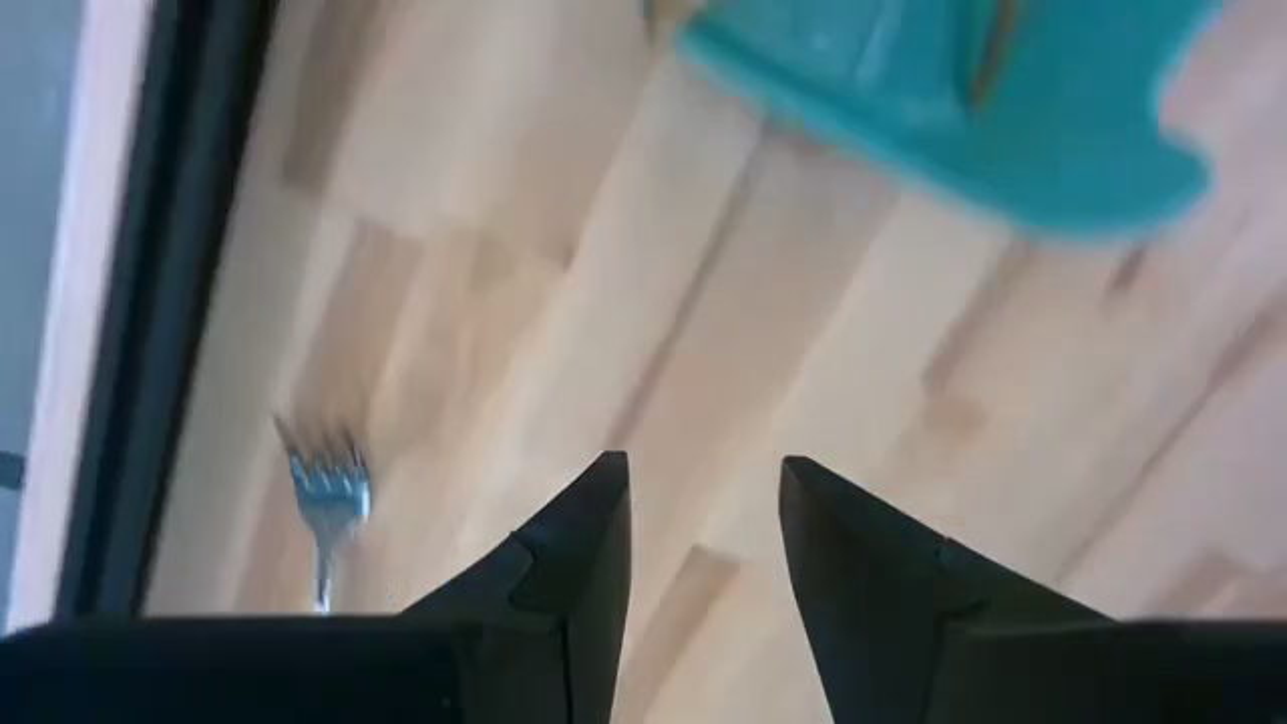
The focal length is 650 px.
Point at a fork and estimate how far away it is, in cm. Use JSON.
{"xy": [328, 465], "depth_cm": 22.7}
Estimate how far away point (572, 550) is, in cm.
7.1
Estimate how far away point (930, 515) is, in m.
0.266
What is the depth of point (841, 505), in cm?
8.4
